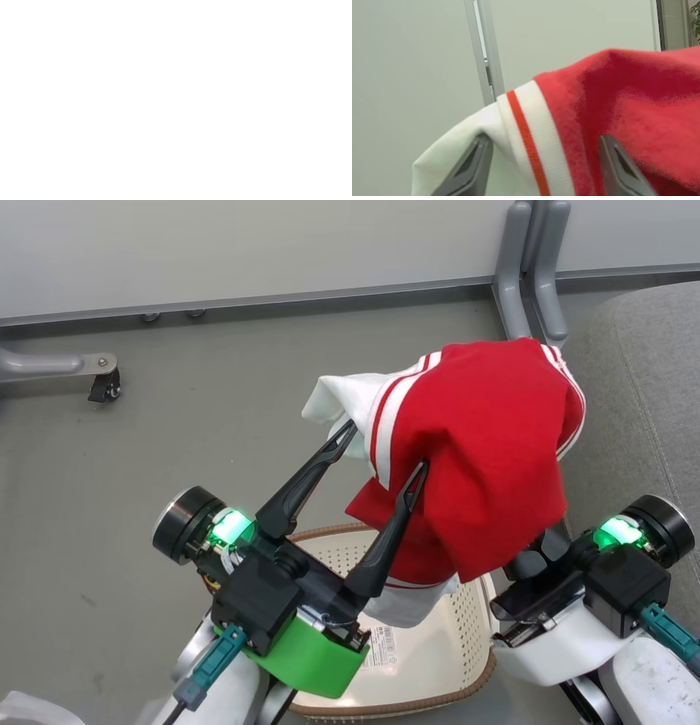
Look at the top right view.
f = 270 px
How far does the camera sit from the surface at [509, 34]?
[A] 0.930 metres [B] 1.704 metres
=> [A] 0.930 metres
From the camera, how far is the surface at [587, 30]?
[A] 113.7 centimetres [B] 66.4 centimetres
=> [A] 113.7 centimetres
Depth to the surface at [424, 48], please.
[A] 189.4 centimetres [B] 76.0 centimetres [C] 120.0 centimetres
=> [B] 76.0 centimetres
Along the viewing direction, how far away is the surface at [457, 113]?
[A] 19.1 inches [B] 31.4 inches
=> [B] 31.4 inches
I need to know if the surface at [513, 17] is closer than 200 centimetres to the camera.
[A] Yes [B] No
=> [A] Yes
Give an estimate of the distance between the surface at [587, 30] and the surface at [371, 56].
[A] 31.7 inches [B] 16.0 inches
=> [A] 31.7 inches
